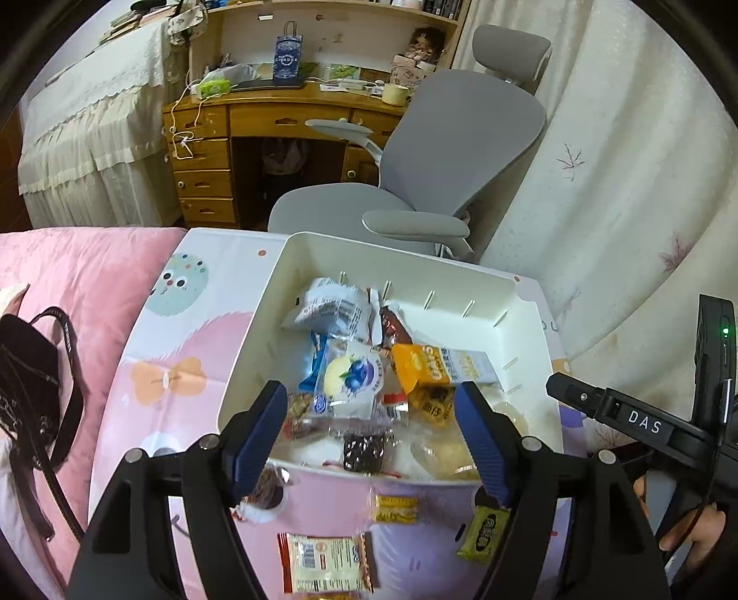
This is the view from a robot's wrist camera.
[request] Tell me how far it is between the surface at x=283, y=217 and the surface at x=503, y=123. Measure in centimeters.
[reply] approximately 64.6 cm
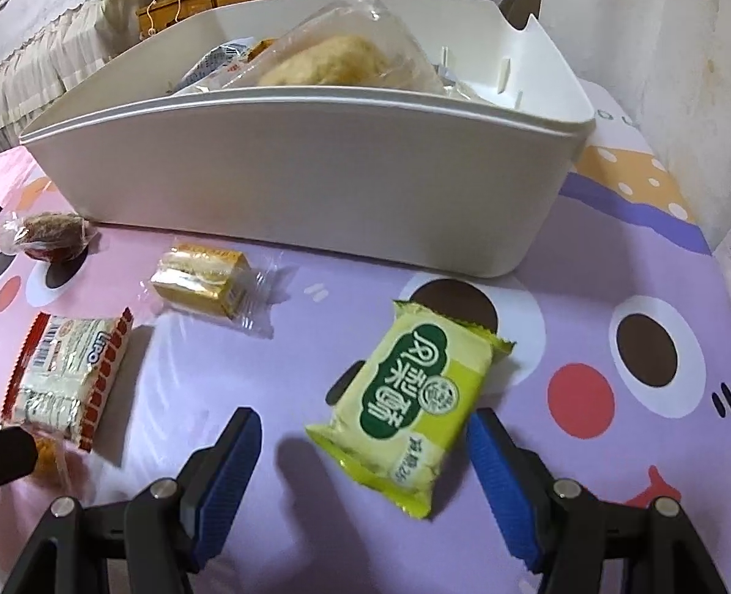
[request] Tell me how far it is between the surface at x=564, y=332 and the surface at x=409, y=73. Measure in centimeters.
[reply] approximately 12.3 cm
